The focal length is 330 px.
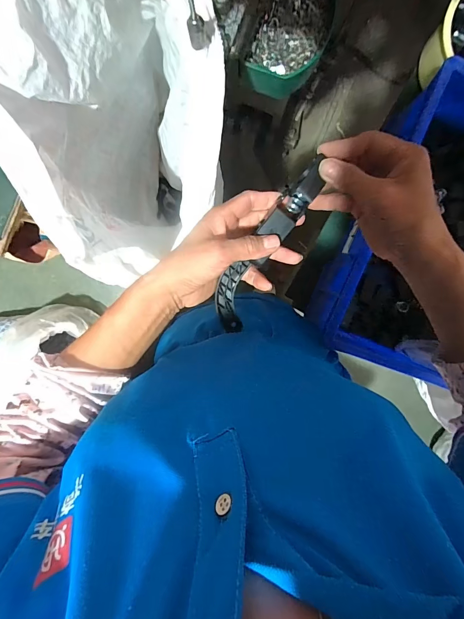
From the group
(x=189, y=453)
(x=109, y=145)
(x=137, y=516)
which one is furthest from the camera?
(x=109, y=145)

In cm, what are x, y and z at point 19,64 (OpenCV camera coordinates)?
(-23.8, -27.5, 36.7)

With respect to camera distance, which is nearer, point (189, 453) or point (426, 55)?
point (189, 453)

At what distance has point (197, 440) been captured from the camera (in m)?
0.199

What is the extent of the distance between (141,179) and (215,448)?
2.922 feet

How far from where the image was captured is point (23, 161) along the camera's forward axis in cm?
37.9

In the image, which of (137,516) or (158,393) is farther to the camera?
(158,393)

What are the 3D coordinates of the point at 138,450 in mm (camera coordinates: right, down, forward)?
(-57, 86, 199)

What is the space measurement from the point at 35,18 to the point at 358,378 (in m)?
1.441

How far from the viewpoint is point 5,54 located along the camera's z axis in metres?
0.354

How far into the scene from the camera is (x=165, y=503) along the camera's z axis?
170 mm

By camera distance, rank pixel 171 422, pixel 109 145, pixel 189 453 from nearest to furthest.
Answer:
pixel 189 453
pixel 171 422
pixel 109 145

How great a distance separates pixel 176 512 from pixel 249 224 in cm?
25.4

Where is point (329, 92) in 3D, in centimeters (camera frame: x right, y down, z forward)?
(29.1, -64.4, 97.1)

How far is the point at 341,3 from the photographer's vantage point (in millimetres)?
849

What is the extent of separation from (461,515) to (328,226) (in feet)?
1.345

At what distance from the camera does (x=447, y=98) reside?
16.51 inches

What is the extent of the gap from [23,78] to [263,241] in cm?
34.9

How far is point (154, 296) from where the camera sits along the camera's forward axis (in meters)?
0.302

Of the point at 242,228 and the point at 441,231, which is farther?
the point at 242,228

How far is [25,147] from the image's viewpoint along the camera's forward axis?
1.238ft

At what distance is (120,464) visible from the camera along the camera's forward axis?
0.194 metres

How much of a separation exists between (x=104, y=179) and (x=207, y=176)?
46.9 cm
